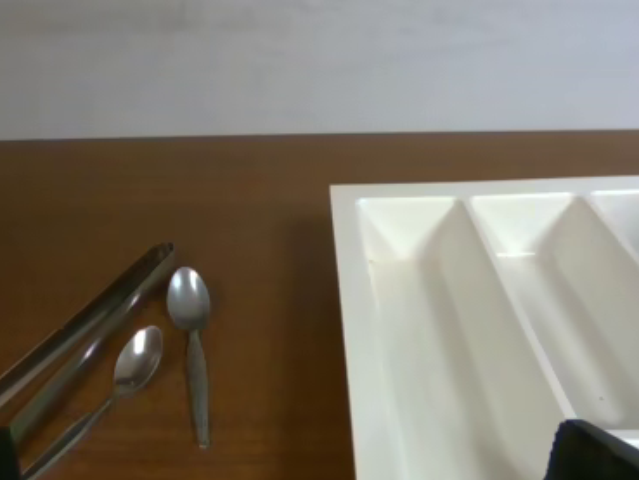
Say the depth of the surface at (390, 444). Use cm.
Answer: 23.1 centimetres
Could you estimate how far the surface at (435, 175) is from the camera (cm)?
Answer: 53.4 centimetres
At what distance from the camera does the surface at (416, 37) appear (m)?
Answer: 0.564 metres
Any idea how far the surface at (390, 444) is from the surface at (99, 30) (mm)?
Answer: 517 millimetres
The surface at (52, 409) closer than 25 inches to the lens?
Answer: yep
